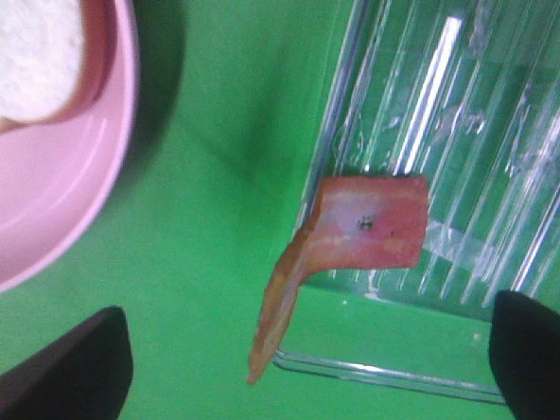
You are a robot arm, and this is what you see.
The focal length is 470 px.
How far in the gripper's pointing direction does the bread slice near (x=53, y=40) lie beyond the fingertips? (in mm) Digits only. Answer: 67
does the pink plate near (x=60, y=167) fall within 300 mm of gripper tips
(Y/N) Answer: Y.
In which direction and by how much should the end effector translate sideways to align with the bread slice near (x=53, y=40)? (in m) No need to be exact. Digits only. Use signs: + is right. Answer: -0.08
